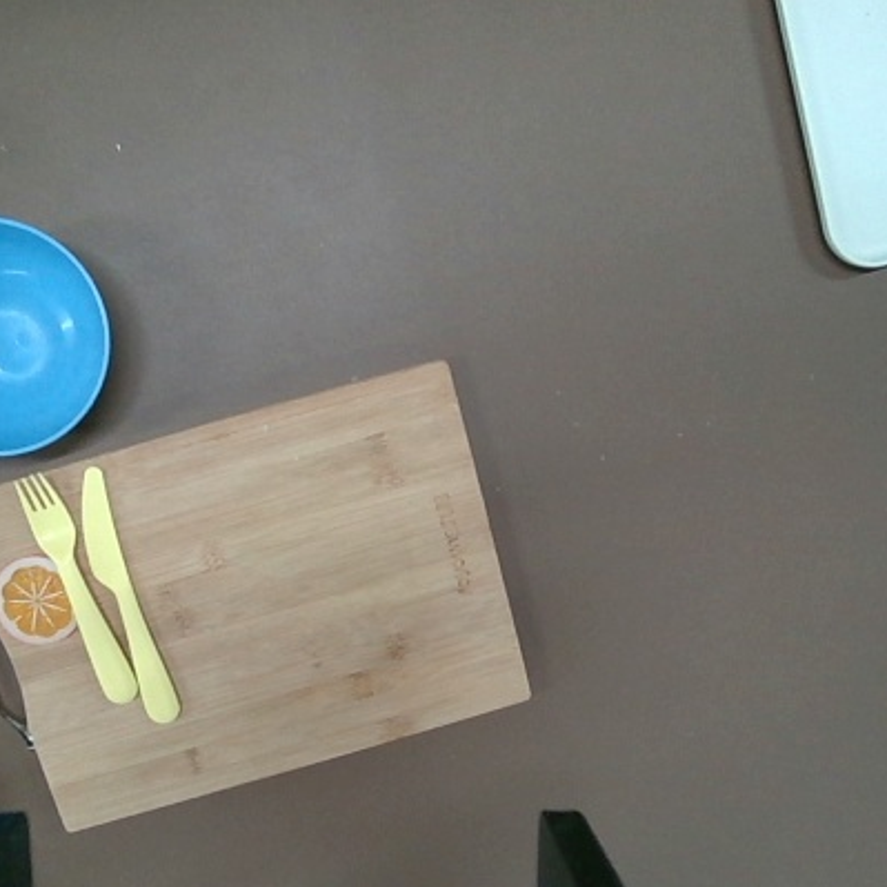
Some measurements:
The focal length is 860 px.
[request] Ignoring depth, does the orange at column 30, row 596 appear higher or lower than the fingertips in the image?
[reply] higher
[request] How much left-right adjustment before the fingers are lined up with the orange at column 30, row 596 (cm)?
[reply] left 18.8 centimeters
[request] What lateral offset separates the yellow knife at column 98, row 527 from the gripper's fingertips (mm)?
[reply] left 143 millimeters
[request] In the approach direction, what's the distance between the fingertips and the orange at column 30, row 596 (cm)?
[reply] 38.1 centimeters
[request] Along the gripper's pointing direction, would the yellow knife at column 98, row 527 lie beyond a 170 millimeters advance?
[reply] yes
